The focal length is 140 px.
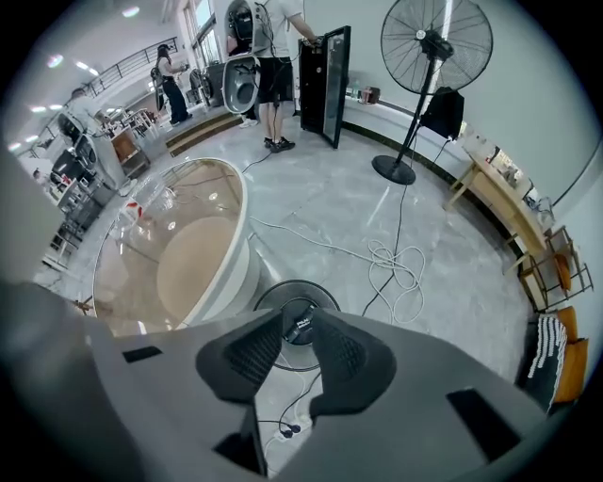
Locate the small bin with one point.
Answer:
(283, 353)

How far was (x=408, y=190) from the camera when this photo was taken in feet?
2.968

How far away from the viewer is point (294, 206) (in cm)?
84.1

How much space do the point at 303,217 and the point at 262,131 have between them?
1.554m

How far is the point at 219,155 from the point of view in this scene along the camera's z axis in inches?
50.17

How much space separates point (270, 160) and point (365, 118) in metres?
1.229

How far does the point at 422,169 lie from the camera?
106.7 centimetres

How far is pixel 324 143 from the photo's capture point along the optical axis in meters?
1.275

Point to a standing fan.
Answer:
[434, 46]

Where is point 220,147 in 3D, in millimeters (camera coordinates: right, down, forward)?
(-934, -1082, 1391)

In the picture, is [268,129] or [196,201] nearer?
[196,201]

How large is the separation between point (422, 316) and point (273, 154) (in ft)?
5.124

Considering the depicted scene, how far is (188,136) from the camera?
156.3 cm

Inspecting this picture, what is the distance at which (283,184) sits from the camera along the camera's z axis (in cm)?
94.8

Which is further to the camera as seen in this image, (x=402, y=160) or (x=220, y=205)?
(x=402, y=160)

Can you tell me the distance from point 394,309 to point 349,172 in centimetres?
95.5

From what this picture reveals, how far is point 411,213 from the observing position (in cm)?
79.3

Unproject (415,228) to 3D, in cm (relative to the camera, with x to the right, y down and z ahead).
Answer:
(71.3, -6.0, 73.3)

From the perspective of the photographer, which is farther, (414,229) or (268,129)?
(268,129)
